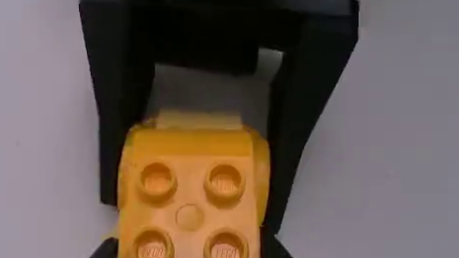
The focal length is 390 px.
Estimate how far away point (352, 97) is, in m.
0.208
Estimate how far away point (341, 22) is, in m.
0.133
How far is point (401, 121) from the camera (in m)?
0.198
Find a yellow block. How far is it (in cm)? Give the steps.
Location: (193, 178)
Endpoints: (118, 231), (258, 236)
Span in pixels = sqrt((258 - 118)**2 + (236 - 231)**2) = 140 px
Real span ~ 3.2 cm
Depth = focal length * real span / span in pixels = 390 * 3.2 / 140 = 8.9 cm
